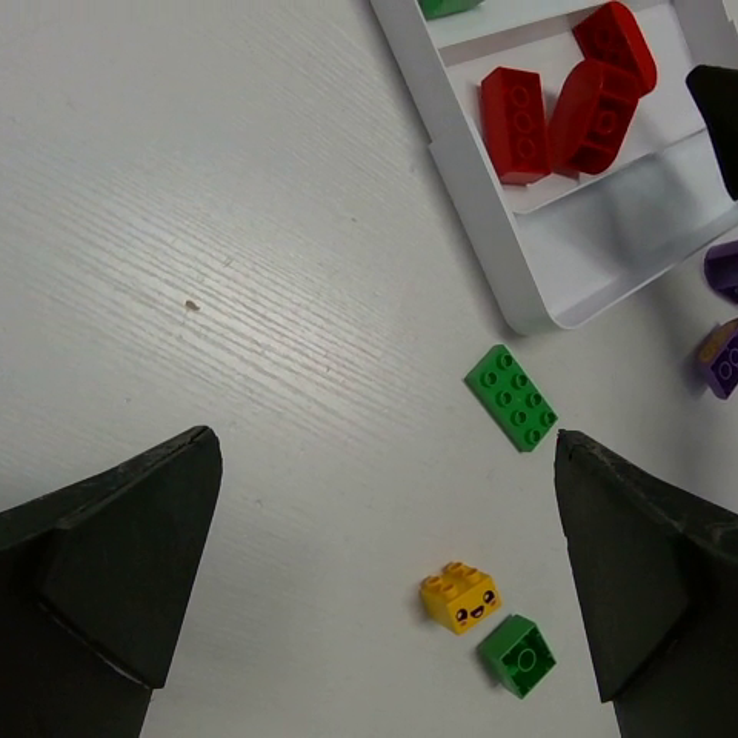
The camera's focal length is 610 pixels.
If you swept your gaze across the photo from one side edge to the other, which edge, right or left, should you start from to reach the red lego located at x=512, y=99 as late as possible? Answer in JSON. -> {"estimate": "left"}
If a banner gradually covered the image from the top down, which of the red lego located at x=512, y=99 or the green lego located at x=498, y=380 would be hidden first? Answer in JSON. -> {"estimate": "the red lego"}
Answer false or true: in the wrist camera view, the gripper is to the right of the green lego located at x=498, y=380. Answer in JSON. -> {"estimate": "false"}
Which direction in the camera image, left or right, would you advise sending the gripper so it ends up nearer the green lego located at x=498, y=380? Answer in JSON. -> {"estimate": "right"}
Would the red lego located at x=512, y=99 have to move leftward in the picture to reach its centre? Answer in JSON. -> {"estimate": "yes"}
